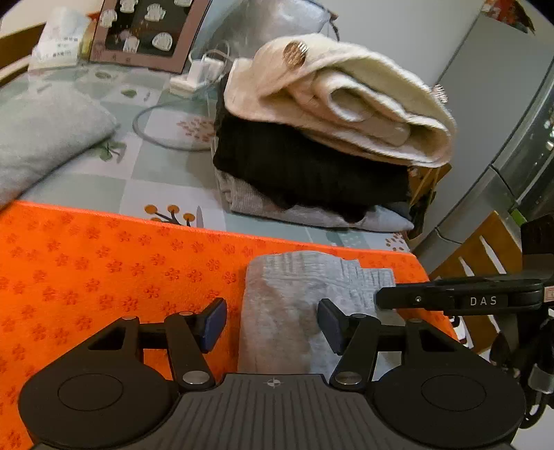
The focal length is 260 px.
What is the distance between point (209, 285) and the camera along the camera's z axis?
18.9 cm

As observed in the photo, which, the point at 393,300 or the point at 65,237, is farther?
the point at 393,300

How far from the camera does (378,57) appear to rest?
6.02 inches

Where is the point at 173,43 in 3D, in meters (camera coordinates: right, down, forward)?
(-0.238, -0.472, 0.451)

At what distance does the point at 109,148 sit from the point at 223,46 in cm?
52.5

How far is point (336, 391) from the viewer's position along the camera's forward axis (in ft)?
0.175

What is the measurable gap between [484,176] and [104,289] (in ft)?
3.772

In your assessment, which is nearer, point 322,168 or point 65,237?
point 65,237

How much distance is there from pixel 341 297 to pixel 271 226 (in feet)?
0.409

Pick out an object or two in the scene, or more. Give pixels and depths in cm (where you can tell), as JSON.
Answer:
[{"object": "folded grey garment", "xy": [44, 134]}, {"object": "wooden chair", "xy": [484, 249], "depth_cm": 69.0}, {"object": "orange mat", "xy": [104, 270], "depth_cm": 15.5}]

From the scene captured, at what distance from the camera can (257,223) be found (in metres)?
0.261

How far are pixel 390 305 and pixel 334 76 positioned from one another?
187 mm

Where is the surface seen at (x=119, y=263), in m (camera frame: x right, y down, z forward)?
(-0.111, 0.016, 0.165)

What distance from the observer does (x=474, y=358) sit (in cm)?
5.5

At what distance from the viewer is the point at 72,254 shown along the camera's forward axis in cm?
14.9

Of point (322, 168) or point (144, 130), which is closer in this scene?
point (322, 168)

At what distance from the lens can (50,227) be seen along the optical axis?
0.495ft

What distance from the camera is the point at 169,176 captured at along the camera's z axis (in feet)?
0.834
